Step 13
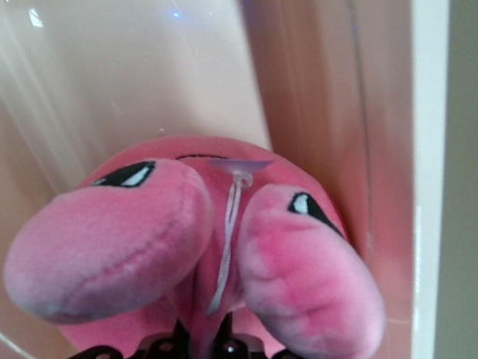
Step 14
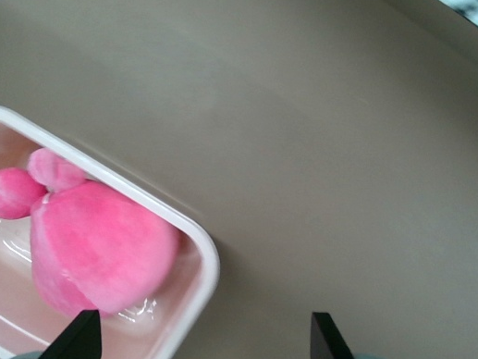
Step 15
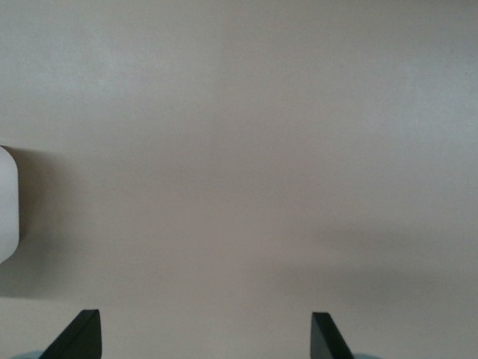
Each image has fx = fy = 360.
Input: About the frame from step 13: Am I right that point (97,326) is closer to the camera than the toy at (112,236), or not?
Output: no
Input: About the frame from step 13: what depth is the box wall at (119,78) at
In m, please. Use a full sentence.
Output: Looking through the camera, the box wall at (119,78) is about 0.234 m away.
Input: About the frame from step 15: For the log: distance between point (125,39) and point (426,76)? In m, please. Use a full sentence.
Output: A straight line from point (125,39) to point (426,76) would be 0.469 m long.
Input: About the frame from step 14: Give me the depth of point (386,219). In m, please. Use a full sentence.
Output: Point (386,219) is at a depth of 0.517 m.
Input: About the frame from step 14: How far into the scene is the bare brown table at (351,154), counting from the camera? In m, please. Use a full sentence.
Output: The camera depth at the bare brown table at (351,154) is 0.512 m.
